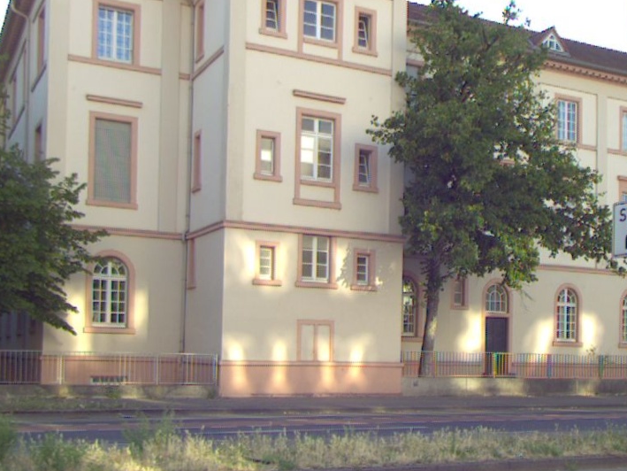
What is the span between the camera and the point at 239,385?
2458cm

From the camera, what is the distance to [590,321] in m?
35.7

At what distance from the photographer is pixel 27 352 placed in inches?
1098

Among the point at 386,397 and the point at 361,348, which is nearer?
the point at 386,397

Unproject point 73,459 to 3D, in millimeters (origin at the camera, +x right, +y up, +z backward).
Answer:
(-2262, -2032, -8150)

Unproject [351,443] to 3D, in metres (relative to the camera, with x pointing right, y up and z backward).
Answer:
(0.44, -2.27, -9.68)

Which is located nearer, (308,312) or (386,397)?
(386,397)

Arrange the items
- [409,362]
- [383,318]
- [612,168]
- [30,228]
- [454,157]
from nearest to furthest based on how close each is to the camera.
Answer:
1. [30,228]
2. [454,157]
3. [383,318]
4. [409,362]
5. [612,168]

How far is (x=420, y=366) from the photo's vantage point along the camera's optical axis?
94.0 ft

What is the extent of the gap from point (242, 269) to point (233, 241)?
82cm

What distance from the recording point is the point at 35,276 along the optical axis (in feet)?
77.8

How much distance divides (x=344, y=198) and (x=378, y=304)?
10.7 ft

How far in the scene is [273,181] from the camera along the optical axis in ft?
84.4

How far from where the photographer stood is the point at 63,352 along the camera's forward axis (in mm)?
26281

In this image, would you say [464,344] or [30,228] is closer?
[30,228]

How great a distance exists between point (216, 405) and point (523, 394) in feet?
34.2

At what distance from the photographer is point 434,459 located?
946cm

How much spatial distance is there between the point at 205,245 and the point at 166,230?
101 inches

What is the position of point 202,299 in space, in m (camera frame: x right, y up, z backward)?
(-3.24, -1.85, -25.84)

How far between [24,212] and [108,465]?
16.2 metres

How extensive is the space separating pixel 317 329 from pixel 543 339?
41.7 ft

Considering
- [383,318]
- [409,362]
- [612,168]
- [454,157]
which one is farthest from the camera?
[612,168]

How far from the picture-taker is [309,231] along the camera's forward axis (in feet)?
85.9
